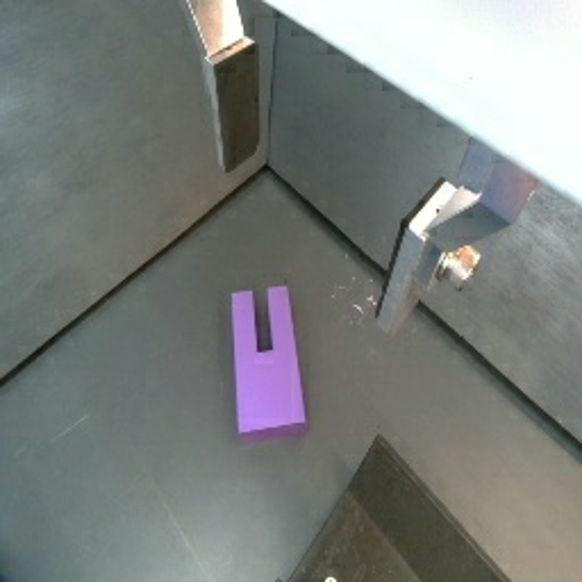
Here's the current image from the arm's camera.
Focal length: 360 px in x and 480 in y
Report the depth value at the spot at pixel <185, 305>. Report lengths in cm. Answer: 34.5
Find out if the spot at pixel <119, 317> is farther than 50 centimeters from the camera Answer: No
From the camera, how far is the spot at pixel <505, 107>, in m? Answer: 0.062
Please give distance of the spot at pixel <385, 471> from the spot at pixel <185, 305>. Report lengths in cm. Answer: 21.1
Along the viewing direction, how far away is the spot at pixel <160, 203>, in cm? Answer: 36.3
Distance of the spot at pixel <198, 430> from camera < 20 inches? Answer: Yes
